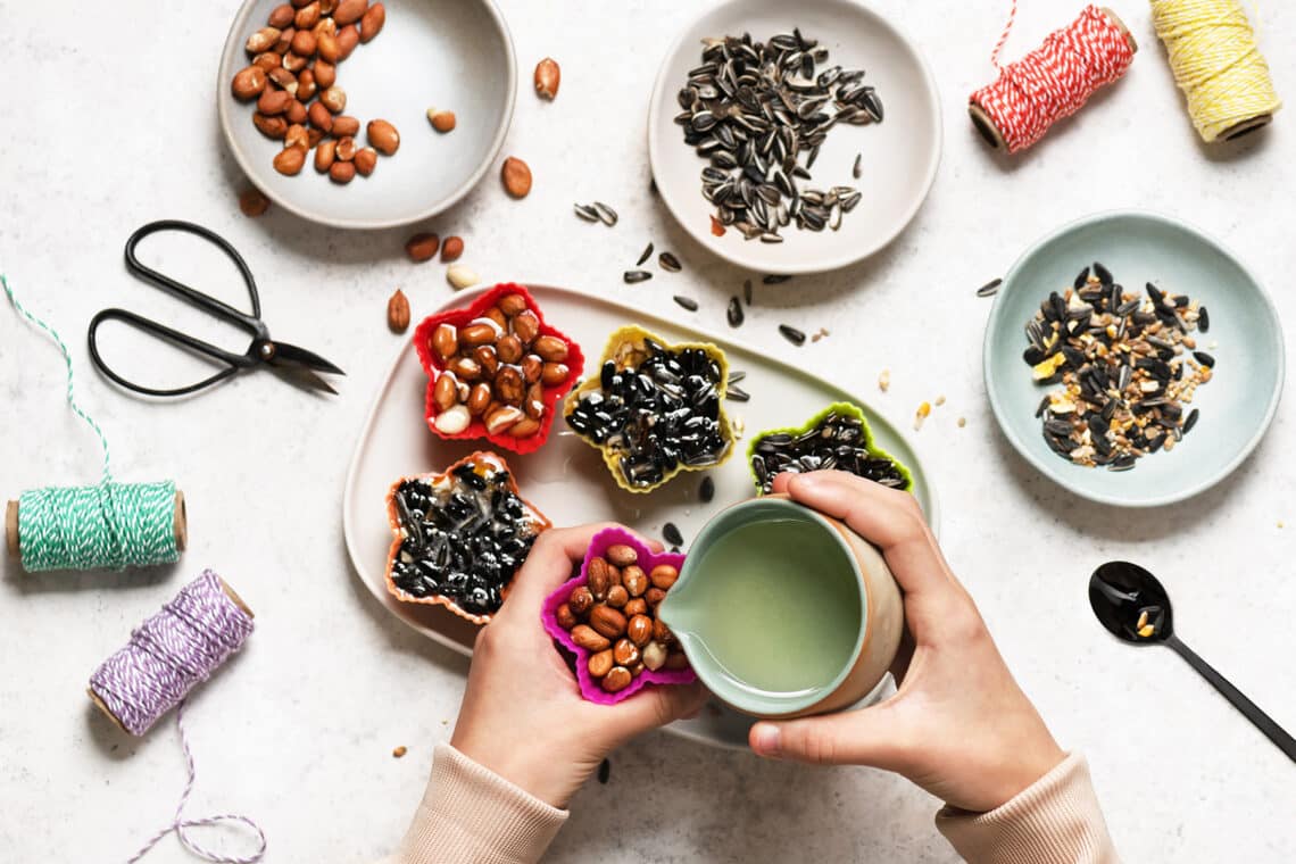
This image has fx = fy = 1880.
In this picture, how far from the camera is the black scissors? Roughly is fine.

83 cm.

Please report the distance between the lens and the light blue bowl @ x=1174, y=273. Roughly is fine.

84 cm.

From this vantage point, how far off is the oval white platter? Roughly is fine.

83 cm.

